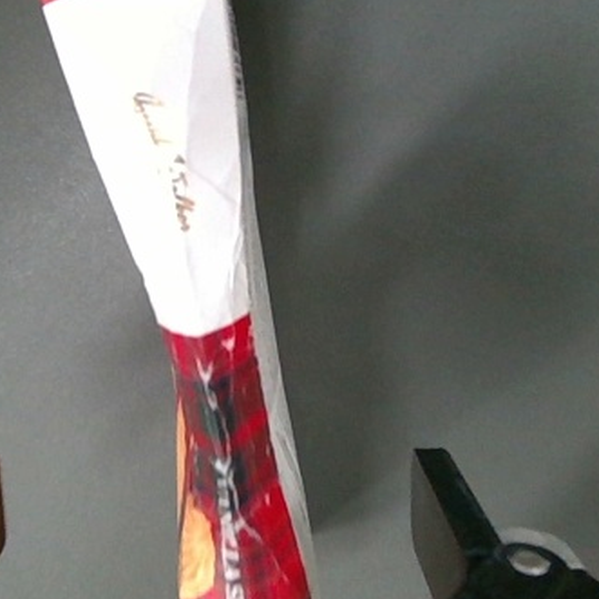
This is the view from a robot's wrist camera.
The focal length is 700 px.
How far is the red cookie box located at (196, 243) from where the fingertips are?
0.053 meters

